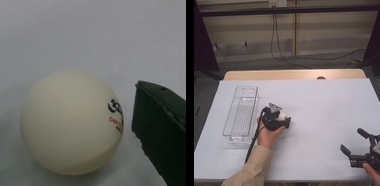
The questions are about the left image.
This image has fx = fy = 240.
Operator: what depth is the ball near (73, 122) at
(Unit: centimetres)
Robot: 8.0 cm
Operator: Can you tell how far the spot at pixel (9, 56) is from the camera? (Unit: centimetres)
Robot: 13.1 cm
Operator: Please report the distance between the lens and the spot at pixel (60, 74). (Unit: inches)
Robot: 3.5 in
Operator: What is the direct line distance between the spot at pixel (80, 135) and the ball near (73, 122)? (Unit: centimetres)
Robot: 0.5 cm
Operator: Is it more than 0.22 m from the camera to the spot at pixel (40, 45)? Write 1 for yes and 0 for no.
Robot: 0
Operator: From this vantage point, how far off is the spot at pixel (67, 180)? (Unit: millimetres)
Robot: 106 mm
